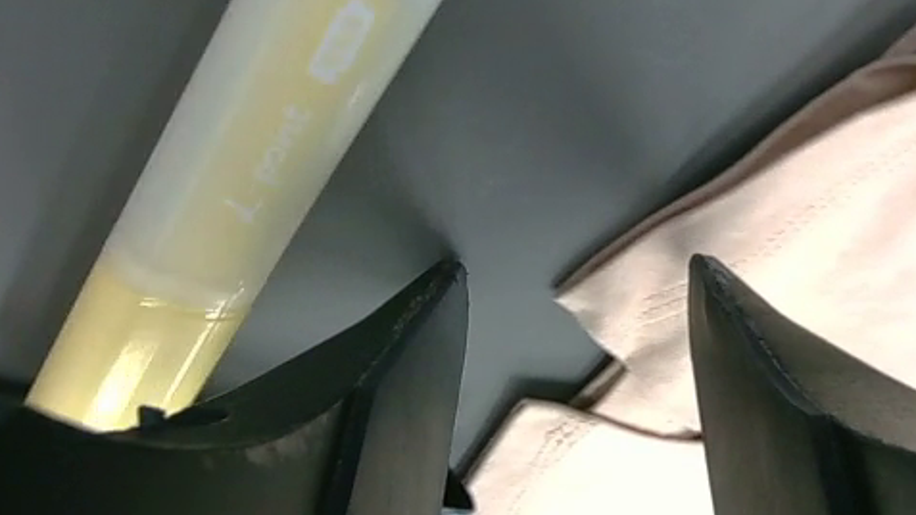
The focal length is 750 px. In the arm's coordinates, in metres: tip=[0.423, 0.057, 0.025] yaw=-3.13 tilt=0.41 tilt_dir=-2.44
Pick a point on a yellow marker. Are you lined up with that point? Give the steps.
Yellow marker: pixel (271, 120)
Where the gripper would land: (561, 249)
Error right in the picture: about -0.045 m
Error up in the picture: about 0.049 m
Picture right, in the arm's axes = (cos(yaw), sin(yaw)) = (cos(-3.13), sin(-3.13)) = (-1.000, -0.012)
Picture up, in the arm's axes = (-sin(yaw), cos(yaw)) = (0.012, -1.000)
Move = error right * picture right + error up * picture up = -0.045 * (-1.000, -0.012) + 0.049 * (0.012, -1.000) = (0.046, -0.048) m
Target = tip + move = (0.423, 0.057) + (0.046, -0.048) = (0.469, 0.009) m
Distance to move = sqrt(0.046^2 + (-0.048)^2) = 0.066 m
Lined up (within 0.02 m)? 0.066 >= 0.02, so no
